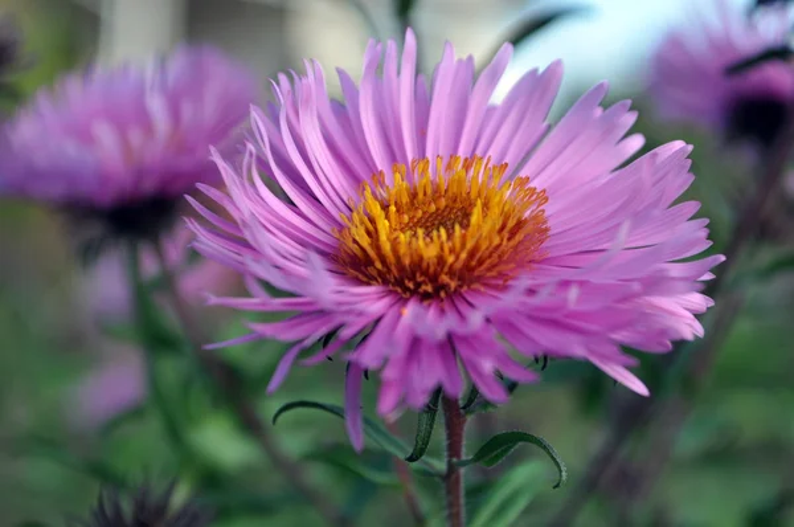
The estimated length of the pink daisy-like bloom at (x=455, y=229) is 0.04 meters.
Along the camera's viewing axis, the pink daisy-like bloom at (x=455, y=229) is 0.10 meters out.
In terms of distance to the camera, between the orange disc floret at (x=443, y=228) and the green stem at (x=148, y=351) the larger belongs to the green stem.
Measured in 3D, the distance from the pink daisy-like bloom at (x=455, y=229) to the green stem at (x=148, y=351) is 0.05 meters.
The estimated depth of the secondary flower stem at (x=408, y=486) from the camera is 0.11 meters.
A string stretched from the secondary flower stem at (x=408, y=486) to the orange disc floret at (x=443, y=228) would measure 0.02 meters.
